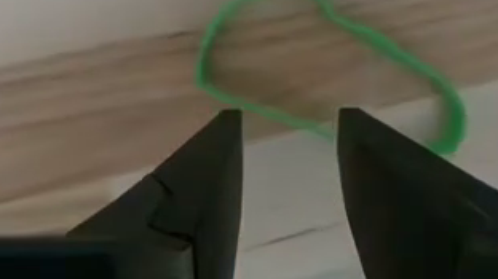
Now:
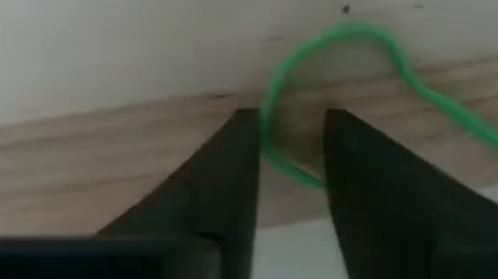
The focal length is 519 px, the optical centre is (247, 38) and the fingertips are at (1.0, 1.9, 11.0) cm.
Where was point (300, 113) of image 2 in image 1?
[239, 47]
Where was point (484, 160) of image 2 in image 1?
[398, 80]
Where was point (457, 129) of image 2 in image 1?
[376, 55]
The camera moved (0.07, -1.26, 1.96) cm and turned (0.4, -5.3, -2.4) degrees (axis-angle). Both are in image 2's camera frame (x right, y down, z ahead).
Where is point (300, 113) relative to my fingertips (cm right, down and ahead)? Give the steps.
Match in image 1: (239, 47)
Lens distortion: small
Corrected for the turn = (239, 47) rotated by (-0.4, 5.3, 2.4) degrees = (287, 51)
Shift in y = 51 - 113 = -62 px
Pixels from centre = 51 - 38 = 13 px
Depth = (focal length × move down - pixels from centre × move ahead) / shift = (519 × (-1.26) - 13 × 1.96) / (-62) = (-653.94 - 25.48) / (-62) = -679.42 / (-62) = 11.0 cm
Right of the camera = (x - centre x) × depth / focal length = (300 - 247) × 11.0 / 519 = 1.1 cm
Down from the camera = (y - centre y) × depth / focal length = (113 - 38) × 11.0 / 519 = 1.6 cm
Offset = (right, down, depth) - fingertips = (1.1, 1.6, 11.0) - (1.0, 1.9, 11.0) = (0.1, -0.3, 0.0) cm
Between the fingers? yes
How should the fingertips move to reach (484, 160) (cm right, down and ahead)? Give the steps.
Match in image 1: (398, 80)
Lens distortion: small
Corrected for the turn = (398, 80) rotated by (-0.4, 5.3, 2.4) degrees = (450, 93)
Shift in y = 93 - 160 = -67 px
Pixels from centre = 93 - 38 = 55 px
Depth = (focal length × move down - pixels from centre × move ahead) / shift = (519 × (-1.26) - 55 × 1.96) / (-67) = (-653.94 - 107.8) / (-67) = -761.74 / (-67) = 11.4 cm
Right of the camera = (x - centre x) × depth / focal length = (484 - 247) × 11.4 / 519 = 5.2 cm
Down from the camera = (y - centre y) × depth / focal length = (160 - 38) × 11.4 / 519 = 2.7 cm
Offset = (right, down, depth) - fingertips = (5.2, 2.7, 11.4) - (1.0, 1.9, 11.0) = (4.2, 0.8, 0.4) cm
Between the fingers? maybe
